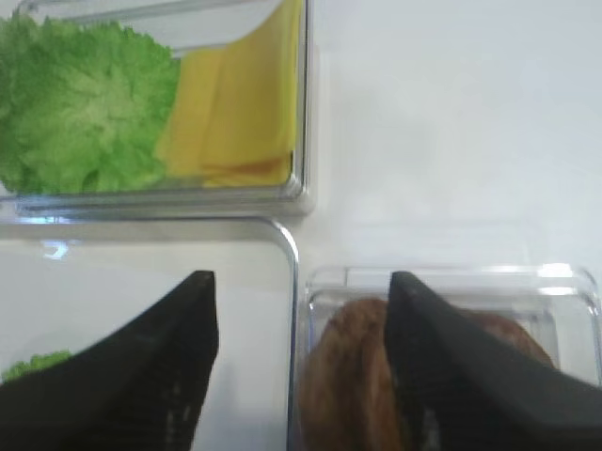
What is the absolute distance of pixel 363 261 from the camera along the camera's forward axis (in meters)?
0.276

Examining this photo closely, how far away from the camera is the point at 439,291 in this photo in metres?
0.259

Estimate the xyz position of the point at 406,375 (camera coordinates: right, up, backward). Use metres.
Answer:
(0.023, -0.037, -0.103)

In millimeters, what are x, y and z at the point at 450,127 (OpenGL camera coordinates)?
(90, 52, -282)

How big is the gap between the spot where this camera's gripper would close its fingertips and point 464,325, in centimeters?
4.6

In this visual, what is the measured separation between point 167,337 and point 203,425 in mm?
224

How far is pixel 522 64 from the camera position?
280 mm

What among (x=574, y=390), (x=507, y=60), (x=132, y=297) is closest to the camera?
(x=574, y=390)

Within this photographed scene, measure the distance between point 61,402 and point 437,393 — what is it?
60 millimetres

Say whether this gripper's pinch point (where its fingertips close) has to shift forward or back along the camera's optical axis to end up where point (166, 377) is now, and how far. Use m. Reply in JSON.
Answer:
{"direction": "back", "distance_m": 0.041}

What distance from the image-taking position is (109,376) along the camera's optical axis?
0.067 metres

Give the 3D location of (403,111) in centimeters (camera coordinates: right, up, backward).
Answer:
(6.3, 6.3, -29.2)

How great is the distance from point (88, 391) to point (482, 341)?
6.4 cm

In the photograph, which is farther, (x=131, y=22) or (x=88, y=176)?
(x=131, y=22)

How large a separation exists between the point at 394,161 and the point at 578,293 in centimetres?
12.2

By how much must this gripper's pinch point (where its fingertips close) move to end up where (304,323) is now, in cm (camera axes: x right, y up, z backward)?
(0.1, -4.0, -14.3)

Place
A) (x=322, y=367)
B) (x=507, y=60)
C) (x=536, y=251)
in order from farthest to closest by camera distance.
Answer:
(x=507, y=60) → (x=536, y=251) → (x=322, y=367)

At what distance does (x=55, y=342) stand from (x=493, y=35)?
350mm

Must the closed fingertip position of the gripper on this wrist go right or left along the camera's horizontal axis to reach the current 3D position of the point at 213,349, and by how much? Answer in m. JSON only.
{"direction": "left", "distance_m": 0.022}

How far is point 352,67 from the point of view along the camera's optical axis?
30.7cm

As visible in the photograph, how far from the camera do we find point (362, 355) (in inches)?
8.45

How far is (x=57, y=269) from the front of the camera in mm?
329

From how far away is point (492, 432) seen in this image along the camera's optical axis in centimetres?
6.0

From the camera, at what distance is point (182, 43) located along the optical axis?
13.49 inches

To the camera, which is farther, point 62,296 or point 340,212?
point 62,296

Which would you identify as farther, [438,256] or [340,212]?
[340,212]

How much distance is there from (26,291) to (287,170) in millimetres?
221
